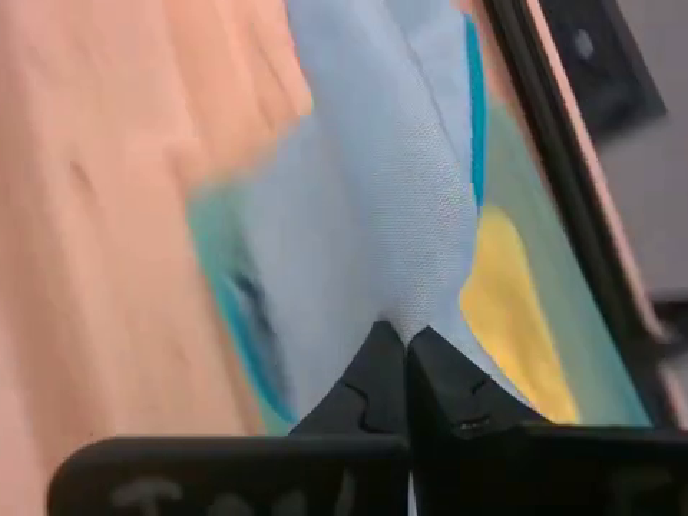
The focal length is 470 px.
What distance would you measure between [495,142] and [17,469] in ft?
1.151

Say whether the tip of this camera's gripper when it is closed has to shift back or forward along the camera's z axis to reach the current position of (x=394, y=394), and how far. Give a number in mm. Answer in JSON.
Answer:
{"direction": "back", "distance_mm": 37}

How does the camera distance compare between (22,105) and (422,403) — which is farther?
(22,105)

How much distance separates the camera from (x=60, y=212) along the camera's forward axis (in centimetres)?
27.0

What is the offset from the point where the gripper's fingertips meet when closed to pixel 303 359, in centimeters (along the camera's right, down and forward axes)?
(-3.4, 3.9, 15.6)

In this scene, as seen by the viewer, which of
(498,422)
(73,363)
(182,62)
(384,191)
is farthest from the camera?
(182,62)

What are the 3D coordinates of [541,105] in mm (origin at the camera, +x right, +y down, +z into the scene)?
(137, -106, 321)

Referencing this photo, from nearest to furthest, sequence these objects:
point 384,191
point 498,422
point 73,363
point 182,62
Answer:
point 498,422, point 384,191, point 73,363, point 182,62

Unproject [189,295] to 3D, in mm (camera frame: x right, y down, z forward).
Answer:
(-91, 23, 276)

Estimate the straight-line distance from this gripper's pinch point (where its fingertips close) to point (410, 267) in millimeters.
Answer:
20

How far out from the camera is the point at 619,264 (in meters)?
0.312

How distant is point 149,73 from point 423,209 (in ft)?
0.803

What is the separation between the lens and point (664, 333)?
0.298m

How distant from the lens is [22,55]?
281 millimetres

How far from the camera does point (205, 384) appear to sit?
269mm

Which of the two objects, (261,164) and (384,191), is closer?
(384,191)

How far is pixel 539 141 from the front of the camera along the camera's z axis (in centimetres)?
32.9

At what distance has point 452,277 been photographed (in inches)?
4.76

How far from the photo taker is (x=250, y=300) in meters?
0.280

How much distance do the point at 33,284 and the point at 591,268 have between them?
0.349 m

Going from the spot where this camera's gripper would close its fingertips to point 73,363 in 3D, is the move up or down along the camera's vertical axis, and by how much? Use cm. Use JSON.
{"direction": "down", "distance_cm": 4.0}

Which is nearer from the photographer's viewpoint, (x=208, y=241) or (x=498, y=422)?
(x=498, y=422)

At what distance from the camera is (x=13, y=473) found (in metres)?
0.246

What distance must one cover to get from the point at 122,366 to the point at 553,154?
308 mm

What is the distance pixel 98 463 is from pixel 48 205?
0.934 ft

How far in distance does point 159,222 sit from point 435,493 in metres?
0.248

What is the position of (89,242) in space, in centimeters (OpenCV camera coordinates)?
(-14.8, -0.9, 27.0)
